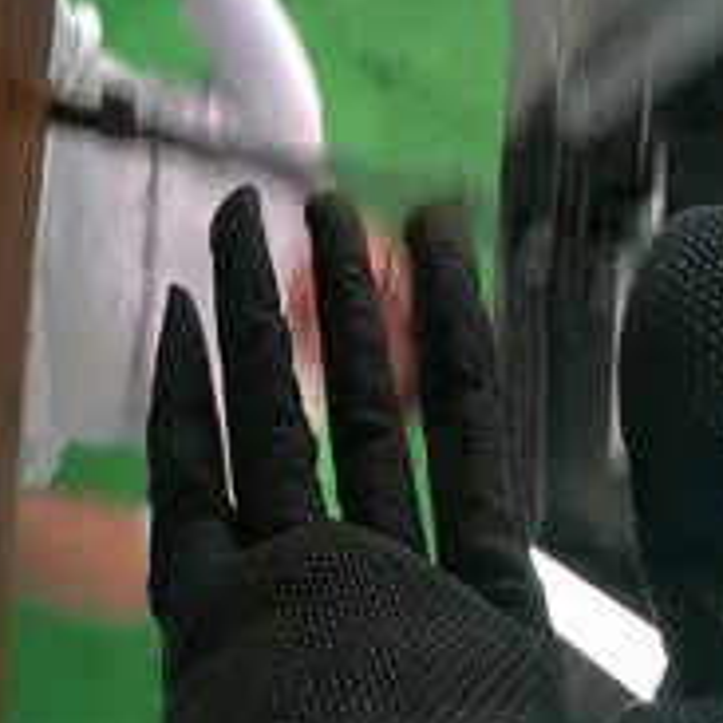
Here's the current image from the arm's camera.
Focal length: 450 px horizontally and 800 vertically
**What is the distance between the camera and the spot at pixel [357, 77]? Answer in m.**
It's roughly 1.43 meters from the lens.

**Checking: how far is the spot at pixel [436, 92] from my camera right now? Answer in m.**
The camera is 1.50 meters from the spot at pixel [436, 92].

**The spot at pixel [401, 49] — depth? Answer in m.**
Depth: 1.47 meters.

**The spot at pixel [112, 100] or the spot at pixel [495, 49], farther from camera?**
The spot at pixel [495, 49] is further.

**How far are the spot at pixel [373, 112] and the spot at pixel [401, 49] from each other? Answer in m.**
About 0.16 meters, straight-line.

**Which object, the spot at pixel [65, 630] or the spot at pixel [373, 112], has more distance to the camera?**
Looks like the spot at pixel [373, 112].

